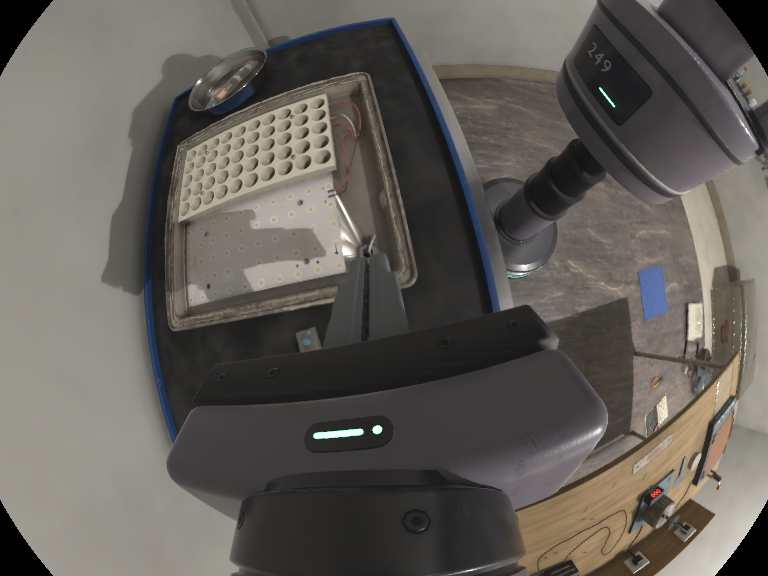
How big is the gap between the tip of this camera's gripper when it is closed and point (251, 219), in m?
0.170

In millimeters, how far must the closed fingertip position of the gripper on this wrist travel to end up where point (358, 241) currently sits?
74

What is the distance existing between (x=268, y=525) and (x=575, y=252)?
156.7 cm

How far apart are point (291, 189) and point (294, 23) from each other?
4.322 feet

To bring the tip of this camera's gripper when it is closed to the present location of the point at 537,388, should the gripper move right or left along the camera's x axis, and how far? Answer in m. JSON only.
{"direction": "right", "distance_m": 0.041}

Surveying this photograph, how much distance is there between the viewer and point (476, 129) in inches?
49.85

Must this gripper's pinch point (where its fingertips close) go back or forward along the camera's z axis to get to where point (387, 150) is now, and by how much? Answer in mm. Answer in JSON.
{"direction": "forward", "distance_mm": 50}

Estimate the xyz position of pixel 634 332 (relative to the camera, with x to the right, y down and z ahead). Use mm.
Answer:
(1530, 272, 1083)

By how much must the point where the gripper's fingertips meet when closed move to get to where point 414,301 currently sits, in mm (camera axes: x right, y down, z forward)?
(38, 25, 72)

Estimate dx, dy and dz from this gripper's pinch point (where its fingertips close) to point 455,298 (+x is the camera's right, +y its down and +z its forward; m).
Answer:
(0.079, 0.022, 0.069)

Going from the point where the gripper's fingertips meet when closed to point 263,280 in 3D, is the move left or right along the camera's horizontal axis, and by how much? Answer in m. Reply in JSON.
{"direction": "left", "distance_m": 0.115}

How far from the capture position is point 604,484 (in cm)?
38.0

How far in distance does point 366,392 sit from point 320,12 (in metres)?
1.521

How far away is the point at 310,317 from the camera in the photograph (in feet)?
0.865

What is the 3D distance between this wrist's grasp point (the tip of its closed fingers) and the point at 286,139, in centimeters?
21.1

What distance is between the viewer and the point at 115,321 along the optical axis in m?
0.229

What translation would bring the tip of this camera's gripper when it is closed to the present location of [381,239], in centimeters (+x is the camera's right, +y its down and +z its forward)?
(0.6, -3.4, 6.3)

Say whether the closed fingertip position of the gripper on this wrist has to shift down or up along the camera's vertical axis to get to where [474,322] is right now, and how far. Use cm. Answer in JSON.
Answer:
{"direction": "down", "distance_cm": 2.2}

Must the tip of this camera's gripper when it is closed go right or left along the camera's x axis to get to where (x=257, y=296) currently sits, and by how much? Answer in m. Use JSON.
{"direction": "left", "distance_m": 0.123}

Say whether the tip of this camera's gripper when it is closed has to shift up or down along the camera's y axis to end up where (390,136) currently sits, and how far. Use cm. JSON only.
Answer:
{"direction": "up", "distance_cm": 16.6}
